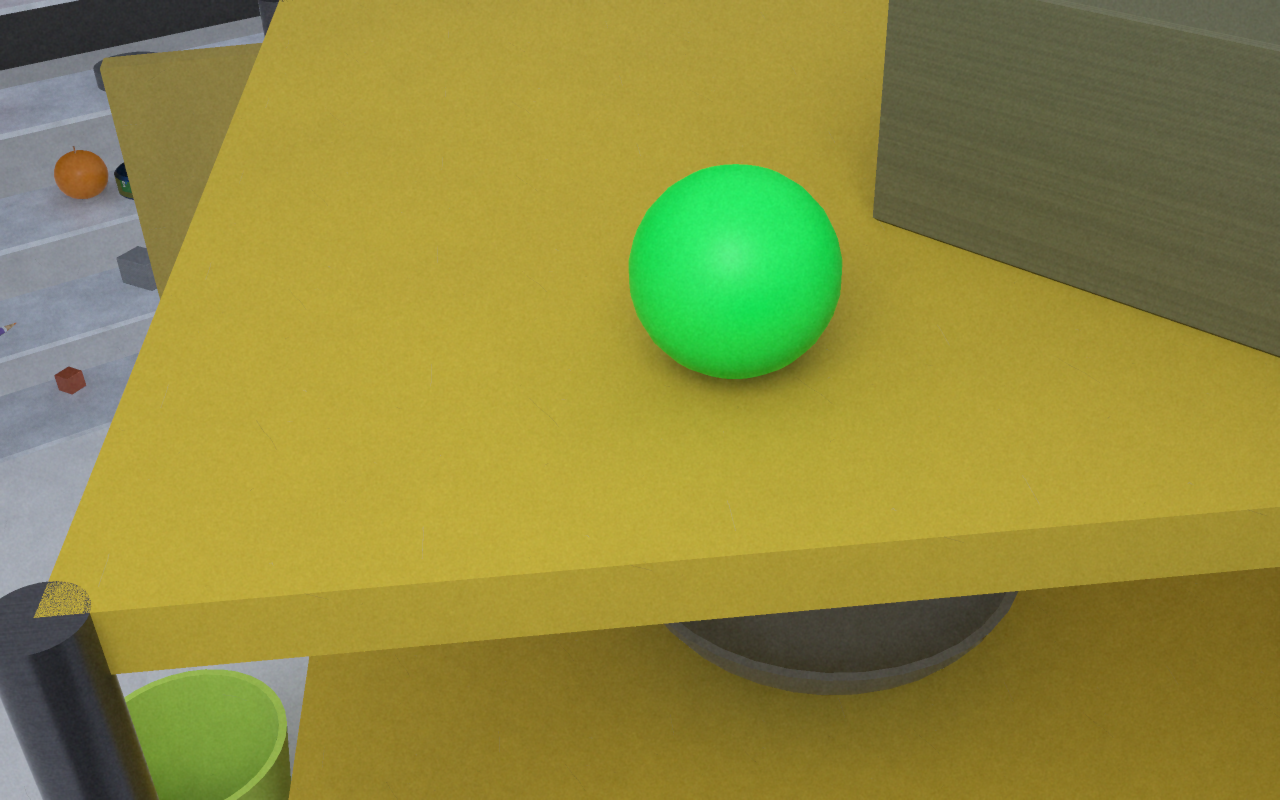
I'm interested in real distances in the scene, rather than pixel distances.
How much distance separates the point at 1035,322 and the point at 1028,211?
0.085ft

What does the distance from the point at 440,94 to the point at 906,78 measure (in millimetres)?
152

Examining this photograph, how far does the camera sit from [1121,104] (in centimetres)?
25.7

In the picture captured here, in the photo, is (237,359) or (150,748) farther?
(150,748)

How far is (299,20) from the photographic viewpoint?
1.463 feet

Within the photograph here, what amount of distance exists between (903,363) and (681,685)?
0.18 m

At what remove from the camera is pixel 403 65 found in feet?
1.33

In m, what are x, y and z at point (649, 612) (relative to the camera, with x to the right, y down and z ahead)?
(0.002, 0.035, 0.219)

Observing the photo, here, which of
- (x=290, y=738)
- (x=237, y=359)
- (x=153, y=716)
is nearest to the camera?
(x=237, y=359)

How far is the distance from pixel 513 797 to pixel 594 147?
0.592ft

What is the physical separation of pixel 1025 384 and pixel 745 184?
6.6 centimetres

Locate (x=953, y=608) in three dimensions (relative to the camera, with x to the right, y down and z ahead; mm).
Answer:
(98, 65, 419)

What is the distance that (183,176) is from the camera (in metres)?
0.85

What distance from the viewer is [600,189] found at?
32.9 centimetres

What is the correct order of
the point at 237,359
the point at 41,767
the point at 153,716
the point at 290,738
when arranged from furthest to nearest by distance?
1. the point at 290,738
2. the point at 153,716
3. the point at 237,359
4. the point at 41,767

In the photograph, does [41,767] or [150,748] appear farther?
[150,748]

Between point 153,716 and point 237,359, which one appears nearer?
point 237,359

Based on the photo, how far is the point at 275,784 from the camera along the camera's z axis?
19.55 inches

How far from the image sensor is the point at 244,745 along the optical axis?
1.782 feet

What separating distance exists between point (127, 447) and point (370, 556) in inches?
2.33

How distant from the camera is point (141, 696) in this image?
522 millimetres

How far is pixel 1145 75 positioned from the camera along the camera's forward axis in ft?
0.82

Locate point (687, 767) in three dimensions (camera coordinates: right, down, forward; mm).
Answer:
(14, 105, 382)
